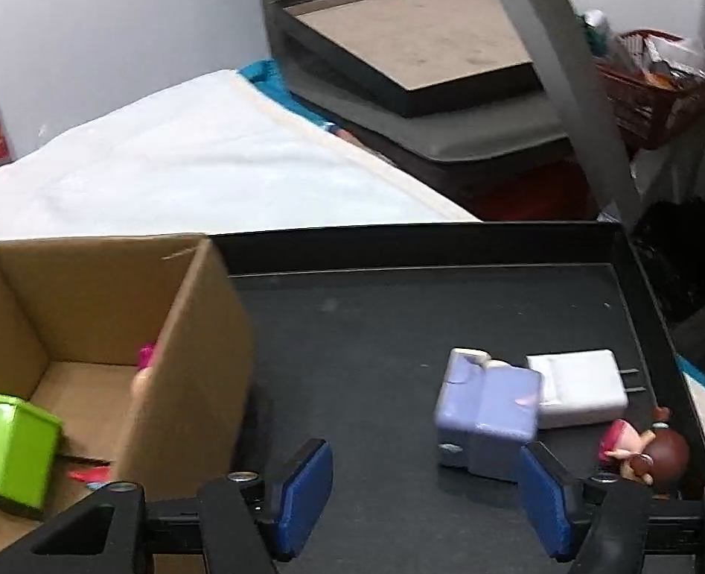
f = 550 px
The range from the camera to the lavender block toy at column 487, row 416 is 21.6 cm.
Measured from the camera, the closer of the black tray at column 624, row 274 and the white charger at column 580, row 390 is the white charger.
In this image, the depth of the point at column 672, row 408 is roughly 22.8 cm.
